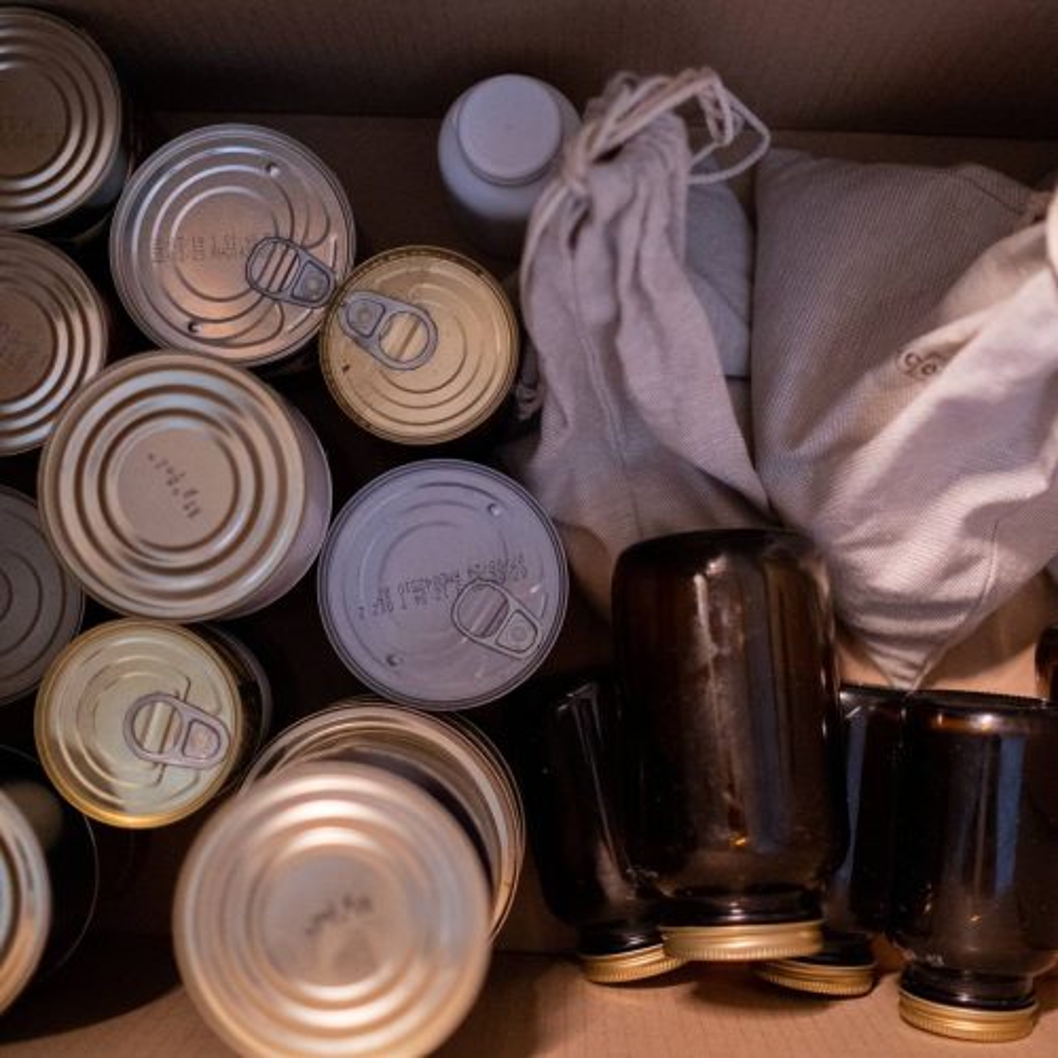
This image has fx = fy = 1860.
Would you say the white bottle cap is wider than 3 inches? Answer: No.
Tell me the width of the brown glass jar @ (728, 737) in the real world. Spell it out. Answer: Three inches.
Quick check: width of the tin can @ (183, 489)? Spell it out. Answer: Three inches.
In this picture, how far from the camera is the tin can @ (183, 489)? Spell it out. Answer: Twenty-four inches.
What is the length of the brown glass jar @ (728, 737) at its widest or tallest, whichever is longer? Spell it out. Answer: Five inches.
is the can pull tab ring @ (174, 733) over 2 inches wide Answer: No.
